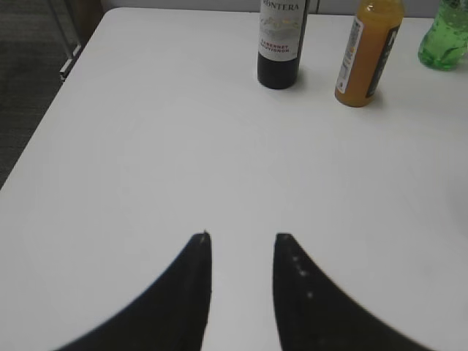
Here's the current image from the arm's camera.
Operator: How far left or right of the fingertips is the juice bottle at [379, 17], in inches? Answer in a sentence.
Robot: Taken left-right from the claw, the juice bottle at [379, 17] is located 5.8 inches right.
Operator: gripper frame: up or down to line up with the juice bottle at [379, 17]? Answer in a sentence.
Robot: In the gripper's frame, the vertical direction toward the juice bottle at [379, 17] is up.
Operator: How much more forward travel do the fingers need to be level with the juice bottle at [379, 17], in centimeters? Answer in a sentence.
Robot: Ignoring sideways offset, the juice bottle at [379, 17] is ahead of the fingertips along the gripper's pointing direction by 31.2 centimeters.
